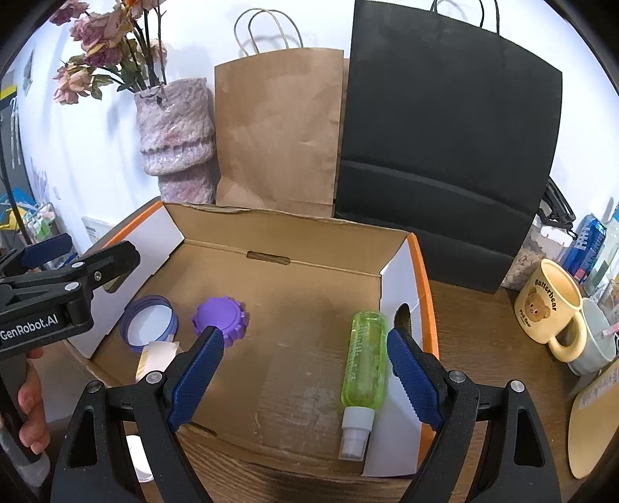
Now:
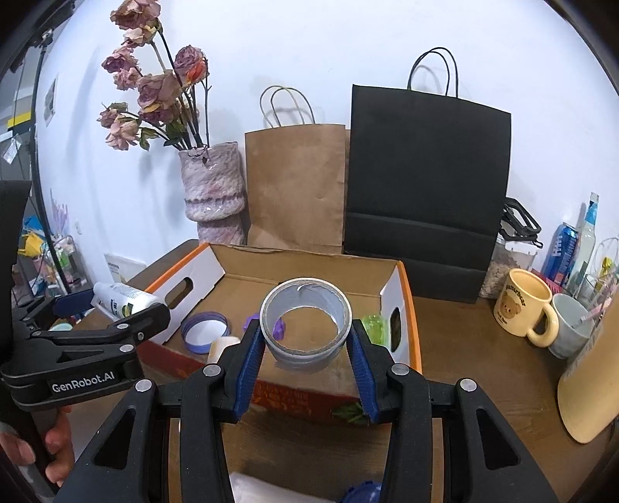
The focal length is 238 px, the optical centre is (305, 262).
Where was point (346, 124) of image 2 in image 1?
[344, 50]
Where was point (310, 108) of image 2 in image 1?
[298, 34]
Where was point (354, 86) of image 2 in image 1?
[358, 0]
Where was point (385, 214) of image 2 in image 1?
[395, 167]
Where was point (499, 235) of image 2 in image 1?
[537, 216]
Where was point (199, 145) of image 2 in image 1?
[155, 84]
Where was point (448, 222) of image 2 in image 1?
[477, 188]
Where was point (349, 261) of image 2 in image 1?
[340, 228]
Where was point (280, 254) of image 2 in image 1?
[248, 214]
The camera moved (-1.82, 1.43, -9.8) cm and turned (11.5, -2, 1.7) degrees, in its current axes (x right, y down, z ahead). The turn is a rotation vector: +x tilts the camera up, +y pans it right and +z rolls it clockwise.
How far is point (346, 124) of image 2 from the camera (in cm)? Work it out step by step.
Same point in image 1: (344, 50)
Lens distortion: too large to triangulate
Depth by eye ≈ 38.0 cm
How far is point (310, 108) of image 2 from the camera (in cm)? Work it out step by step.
Same point in image 1: (298, 34)
Lens distortion: too large to triangulate
Depth by eye ≈ 38.4 cm
